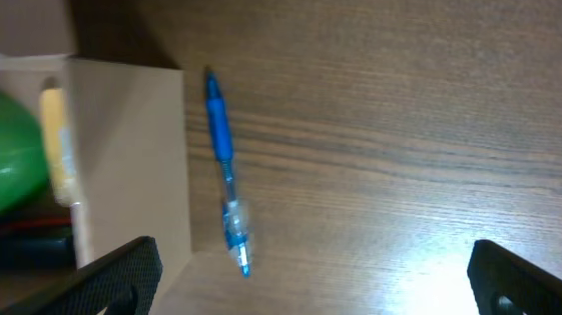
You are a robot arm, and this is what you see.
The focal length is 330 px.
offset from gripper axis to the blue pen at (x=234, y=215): 2.3 in left / 3.0 in down
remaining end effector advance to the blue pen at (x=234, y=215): 4.4 in
